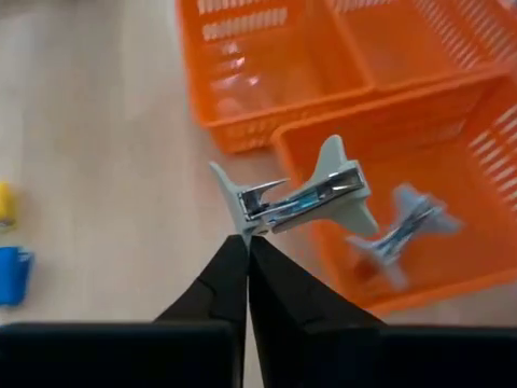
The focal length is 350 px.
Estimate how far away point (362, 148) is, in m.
0.231
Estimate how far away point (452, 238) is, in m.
0.222
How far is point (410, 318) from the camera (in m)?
0.204
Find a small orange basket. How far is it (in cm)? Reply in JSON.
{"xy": [460, 139], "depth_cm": 24.1}
